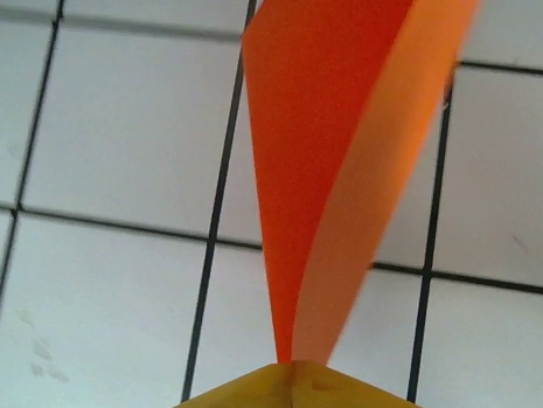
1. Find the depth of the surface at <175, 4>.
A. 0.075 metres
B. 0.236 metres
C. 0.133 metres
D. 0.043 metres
B. 0.236 metres
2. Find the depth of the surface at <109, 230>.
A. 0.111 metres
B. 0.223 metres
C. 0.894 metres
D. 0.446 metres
B. 0.223 metres
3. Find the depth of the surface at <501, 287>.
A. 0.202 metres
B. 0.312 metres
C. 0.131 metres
A. 0.202 metres
